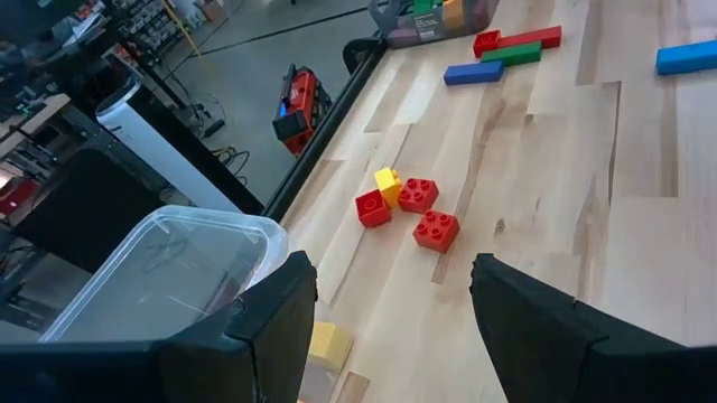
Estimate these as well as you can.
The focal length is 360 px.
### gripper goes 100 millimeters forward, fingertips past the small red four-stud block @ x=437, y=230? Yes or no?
no

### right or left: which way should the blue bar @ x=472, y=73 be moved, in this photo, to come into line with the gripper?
left

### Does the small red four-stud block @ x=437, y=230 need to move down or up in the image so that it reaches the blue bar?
up

